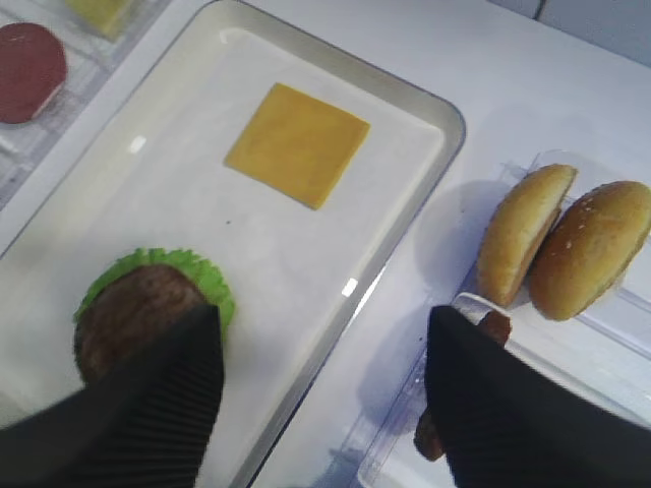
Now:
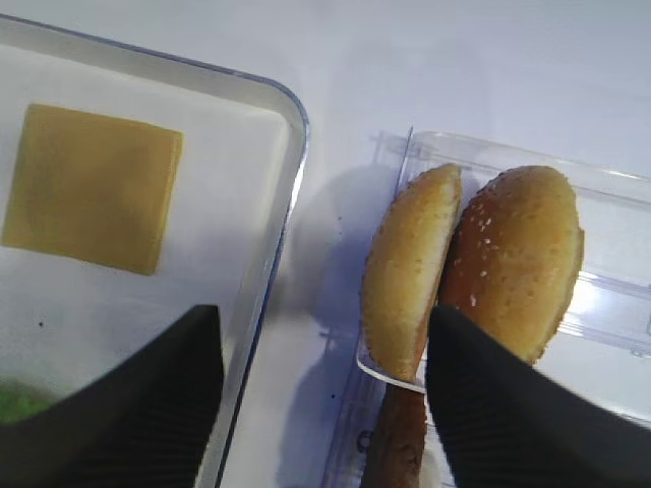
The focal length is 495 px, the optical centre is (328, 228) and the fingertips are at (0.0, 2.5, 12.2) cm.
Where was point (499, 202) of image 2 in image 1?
[600, 191]
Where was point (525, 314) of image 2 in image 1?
[608, 251]
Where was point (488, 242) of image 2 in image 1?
[589, 209]
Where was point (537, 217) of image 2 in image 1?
[628, 195]
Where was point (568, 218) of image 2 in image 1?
[647, 201]
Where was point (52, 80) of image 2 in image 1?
[294, 73]
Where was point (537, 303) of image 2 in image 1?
[617, 245]
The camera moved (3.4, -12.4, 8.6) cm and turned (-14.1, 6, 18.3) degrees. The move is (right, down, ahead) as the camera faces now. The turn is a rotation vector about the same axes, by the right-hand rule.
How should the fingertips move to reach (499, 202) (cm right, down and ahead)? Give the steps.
Match in image 1: (600, 191)
Lens distortion: small
Without the rotation = (600, 191) rotated by (14.1, -6, -18.3) degrees = (508, -9)
Shift in y = -9 − 202 = -211 px
Pixels from centre = -9 − 228 = -237 px
Depth = (focal length × move down − pixels from centre × move ahead) / shift = (495 × (-12.4) − (-237) × 8.6) / (-211) = (-6138 − (-2038.2)) / (-211) = -4099.8 / (-211) = 19.4 cm
Right of the camera = (x − centre x) × depth / focal length = (499 − 328) × 19.4 / 495 = 6.7 cm
Down from the camera = (y − centre y) × depth / focal length = (202 − 228) × 19.4 / 495 = -1.0 cm
Offset = (right, down, depth) − fingertips = (6.7, -1.0, 19.4) − (0.0, 2.5, 12.2) = (6.7, -3.5, 7.2) cm
Between the fingers? no
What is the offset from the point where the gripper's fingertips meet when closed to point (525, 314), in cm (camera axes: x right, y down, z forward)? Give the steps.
Match in image 1: (608, 251)
Lens distortion: small
Without the rotation = (608, 251) rotated by (14.1, -6, -18.3) degrees = (527, 51)
Shift in y = 51 − 314 = -263 px
Pixels from centre = 51 − 228 = -177 px
Depth = (focal length × move down − pixels from centre × move ahead) / shift = (495 × (-12.4) − (-177) × 8.6) / (-263) = (-6138 − (-1522.2)) / (-263) = -4615.8 / (-263) = 17.6 cm
Right of the camera = (x − centre x) × depth / focal length = (525 − 328) × 17.6 / 495 = 7.0 cm
Down from the camera = (y − centre y) × depth / focal length = (314 − 228) × 17.6 / 495 = 3.1 cm
Offset = (right, down, depth) − fingertips = (7.0, 3.1, 17.6) − (0.0, 2.5, 12.2) = (7.0, 0.6, 5.4) cm
Between the fingers? no
